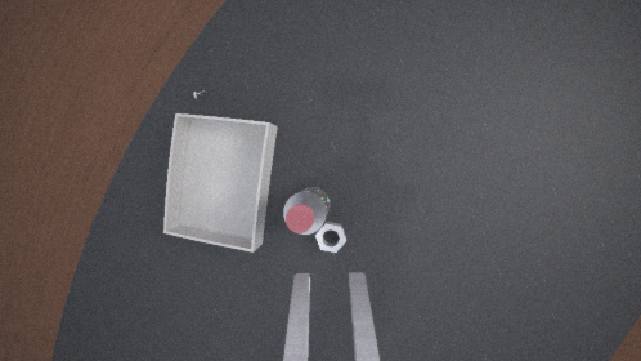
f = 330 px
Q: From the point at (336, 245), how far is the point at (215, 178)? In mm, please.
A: 208
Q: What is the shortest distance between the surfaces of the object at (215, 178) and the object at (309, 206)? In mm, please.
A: 43
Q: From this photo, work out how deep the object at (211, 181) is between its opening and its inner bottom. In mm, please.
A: 46
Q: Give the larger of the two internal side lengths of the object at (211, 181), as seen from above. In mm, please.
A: 169
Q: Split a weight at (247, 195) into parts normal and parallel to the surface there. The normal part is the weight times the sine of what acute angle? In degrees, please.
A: 90
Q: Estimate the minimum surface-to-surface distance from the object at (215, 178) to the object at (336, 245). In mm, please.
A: 79
